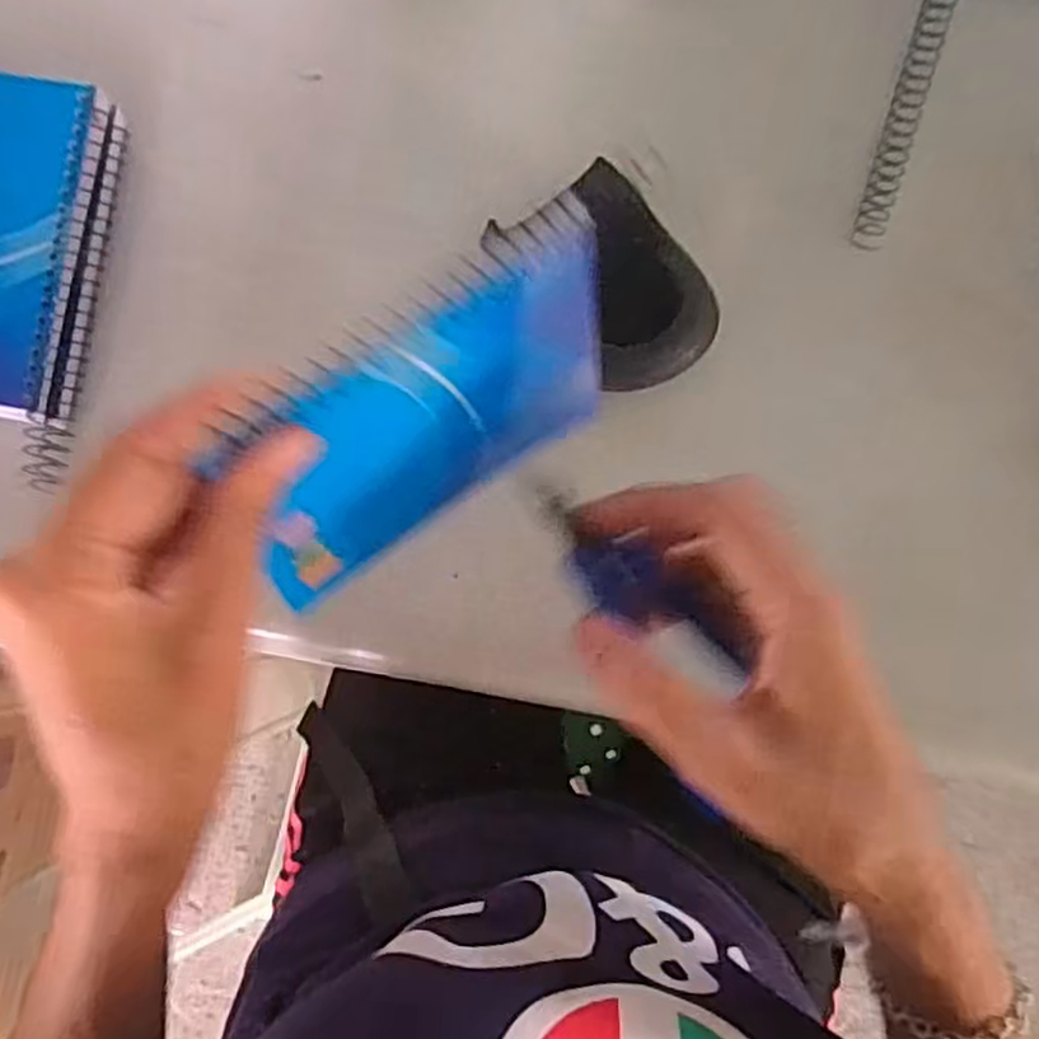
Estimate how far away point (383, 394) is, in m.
0.266
